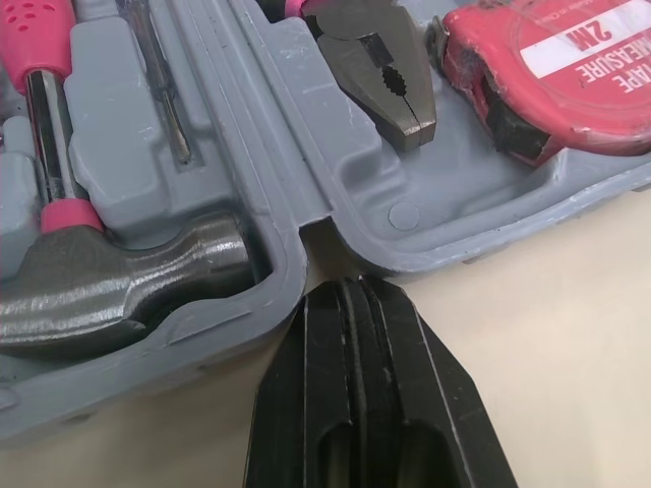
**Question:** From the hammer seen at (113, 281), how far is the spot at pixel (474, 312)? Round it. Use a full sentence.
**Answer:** Measured point to point, the hammer seen at (113, 281) and the spot at pixel (474, 312) are 3 inches apart.

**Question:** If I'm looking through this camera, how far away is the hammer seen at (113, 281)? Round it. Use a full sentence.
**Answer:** The picture puts the hammer seen at (113, 281) at a depth of 3 inches.

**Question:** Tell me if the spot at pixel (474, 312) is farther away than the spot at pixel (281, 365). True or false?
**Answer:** true

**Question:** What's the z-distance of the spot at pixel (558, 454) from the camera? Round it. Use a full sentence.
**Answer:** The camera depth at the spot at pixel (558, 454) is 3 inches.

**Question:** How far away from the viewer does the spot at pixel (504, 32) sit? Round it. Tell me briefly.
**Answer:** The spot at pixel (504, 32) sits 4 inches from the camera.

